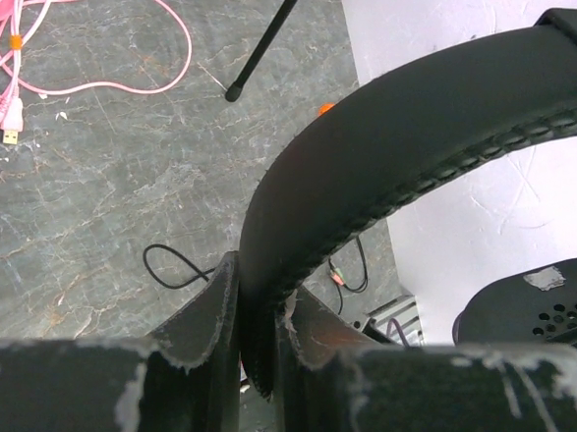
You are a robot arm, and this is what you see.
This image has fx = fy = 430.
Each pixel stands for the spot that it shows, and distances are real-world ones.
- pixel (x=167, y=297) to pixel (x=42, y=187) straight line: 6.8 in
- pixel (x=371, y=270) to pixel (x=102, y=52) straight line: 21.9 in
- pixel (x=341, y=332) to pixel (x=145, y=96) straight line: 18.2 in
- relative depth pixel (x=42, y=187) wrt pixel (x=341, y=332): 11.8 in
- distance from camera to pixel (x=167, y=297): 18.4 in
